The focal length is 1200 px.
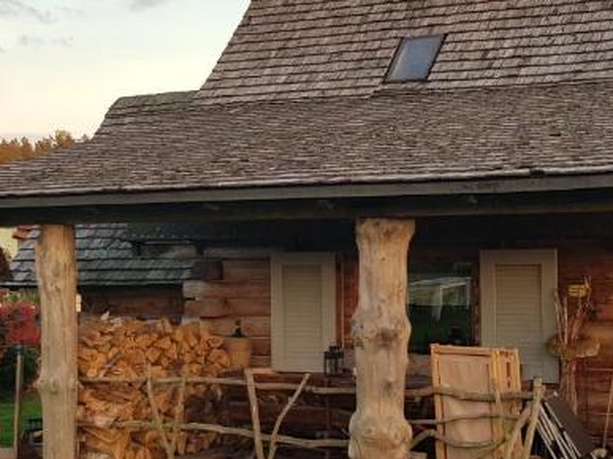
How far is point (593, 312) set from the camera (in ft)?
37.1

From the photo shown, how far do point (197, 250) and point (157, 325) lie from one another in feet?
4.56

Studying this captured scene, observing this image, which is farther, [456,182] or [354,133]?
[354,133]

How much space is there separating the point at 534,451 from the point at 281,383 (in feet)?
7.54

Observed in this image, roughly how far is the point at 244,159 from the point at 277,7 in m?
5.62

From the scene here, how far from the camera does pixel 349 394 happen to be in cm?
1123

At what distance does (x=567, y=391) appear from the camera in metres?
11.3

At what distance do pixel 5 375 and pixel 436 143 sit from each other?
13679mm

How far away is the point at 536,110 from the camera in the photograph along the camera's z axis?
35.0 ft

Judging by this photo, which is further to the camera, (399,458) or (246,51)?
(246,51)

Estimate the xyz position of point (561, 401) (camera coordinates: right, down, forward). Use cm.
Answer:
(225, 151, 1046)

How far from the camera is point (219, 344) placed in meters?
12.7

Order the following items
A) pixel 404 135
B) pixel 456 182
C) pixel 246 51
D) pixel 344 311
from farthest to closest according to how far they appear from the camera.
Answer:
pixel 246 51 → pixel 344 311 → pixel 404 135 → pixel 456 182

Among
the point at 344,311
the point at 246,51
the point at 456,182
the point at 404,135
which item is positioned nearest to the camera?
the point at 456,182

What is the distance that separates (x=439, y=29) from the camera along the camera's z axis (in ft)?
45.3

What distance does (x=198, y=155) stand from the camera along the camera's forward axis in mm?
10862

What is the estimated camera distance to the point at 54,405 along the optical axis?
37.0 ft

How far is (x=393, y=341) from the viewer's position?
947 centimetres

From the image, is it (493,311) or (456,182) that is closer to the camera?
(456,182)

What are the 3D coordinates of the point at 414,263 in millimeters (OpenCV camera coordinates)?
(1097, 347, 12143)

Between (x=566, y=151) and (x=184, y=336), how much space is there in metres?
5.03

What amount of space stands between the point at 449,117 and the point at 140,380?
3731 millimetres

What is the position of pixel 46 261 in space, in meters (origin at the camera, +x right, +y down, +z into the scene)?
(-2.40, 0.30, 11.17)
